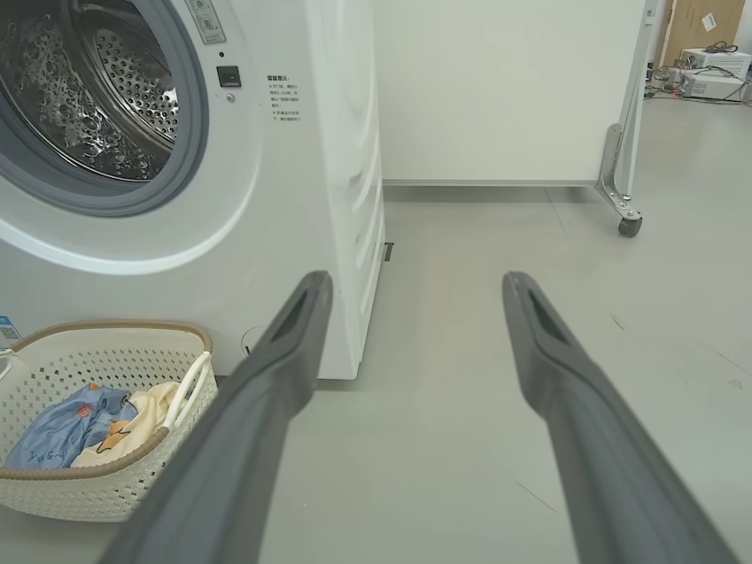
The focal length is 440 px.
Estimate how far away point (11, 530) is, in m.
0.504
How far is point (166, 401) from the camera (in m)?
0.550
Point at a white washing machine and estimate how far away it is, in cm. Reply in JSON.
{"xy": [135, 60], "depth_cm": 70.2}
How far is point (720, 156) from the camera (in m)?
1.479
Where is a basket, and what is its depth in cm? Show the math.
Location: (127, 354)
Opposite edges: (71, 323), (71, 520)
Span in pixels = 520 − 323 = 197 px
Physical span ≈ 25.5 cm
Depth = focal length × physical span ÷ span in pixels = 440 × 25.5 ÷ 197 = 57.0 cm
